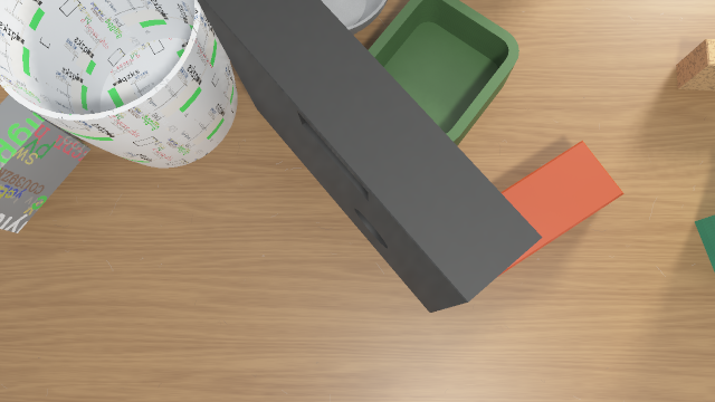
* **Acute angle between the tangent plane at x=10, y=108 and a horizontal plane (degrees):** 0 degrees
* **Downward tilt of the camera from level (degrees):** 77 degrees
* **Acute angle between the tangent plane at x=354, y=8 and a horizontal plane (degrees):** 0 degrees
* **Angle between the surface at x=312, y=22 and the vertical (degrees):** 90 degrees
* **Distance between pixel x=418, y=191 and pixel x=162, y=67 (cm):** 24 centimeters
